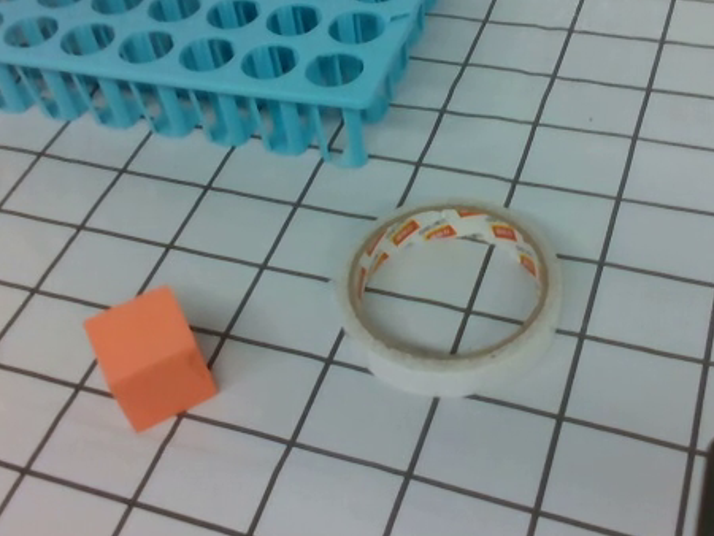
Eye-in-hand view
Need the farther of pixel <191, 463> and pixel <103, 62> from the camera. pixel <103, 62>
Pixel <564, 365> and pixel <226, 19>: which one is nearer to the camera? pixel <564, 365>
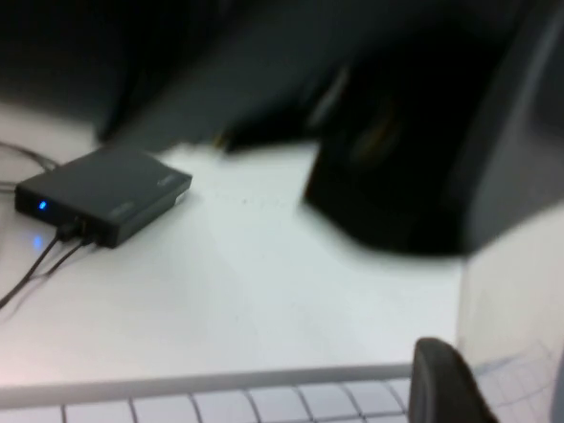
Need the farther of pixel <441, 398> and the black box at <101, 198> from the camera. the black box at <101, 198>
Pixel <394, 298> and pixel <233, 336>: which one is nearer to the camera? pixel <233, 336>
